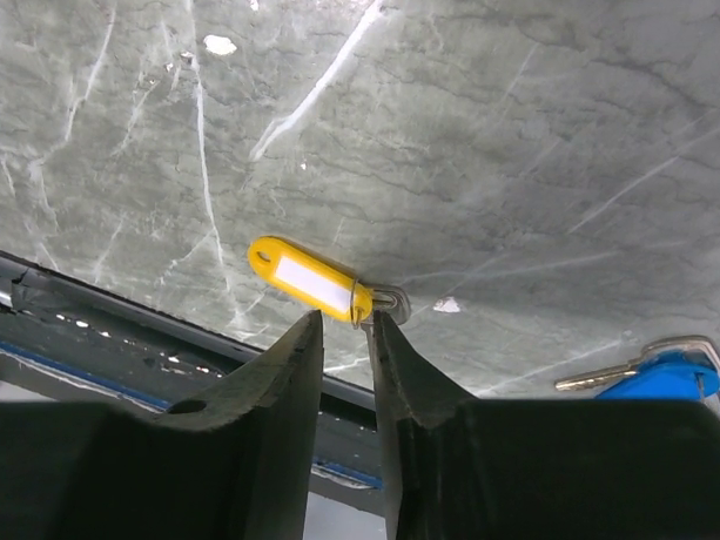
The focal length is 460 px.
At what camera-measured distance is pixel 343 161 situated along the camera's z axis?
0.131 metres

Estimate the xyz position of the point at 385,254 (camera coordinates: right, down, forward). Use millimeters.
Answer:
(9, -5, 152)

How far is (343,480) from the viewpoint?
0.287 m

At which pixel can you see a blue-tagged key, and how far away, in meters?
(665, 371), 0.151 meters

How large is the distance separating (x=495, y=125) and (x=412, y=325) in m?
0.085

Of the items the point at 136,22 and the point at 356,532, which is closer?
the point at 136,22

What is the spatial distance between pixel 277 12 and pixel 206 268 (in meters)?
0.105

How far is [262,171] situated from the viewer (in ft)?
0.462

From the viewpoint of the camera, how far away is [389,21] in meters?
0.102

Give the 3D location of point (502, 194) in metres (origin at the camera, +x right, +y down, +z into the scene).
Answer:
(0.039, -0.021, 0.126)

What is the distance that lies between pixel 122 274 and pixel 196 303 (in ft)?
0.113

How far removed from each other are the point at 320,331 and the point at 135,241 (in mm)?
86

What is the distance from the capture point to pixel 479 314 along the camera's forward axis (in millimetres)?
161

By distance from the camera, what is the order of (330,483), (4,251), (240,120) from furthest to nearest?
(330,483) → (4,251) → (240,120)

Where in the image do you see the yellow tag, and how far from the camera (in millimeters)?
(310,278), 164 millimeters

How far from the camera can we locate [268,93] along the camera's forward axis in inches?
4.80

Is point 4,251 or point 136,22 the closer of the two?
point 136,22

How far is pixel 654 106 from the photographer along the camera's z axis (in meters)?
0.100

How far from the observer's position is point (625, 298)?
0.140m
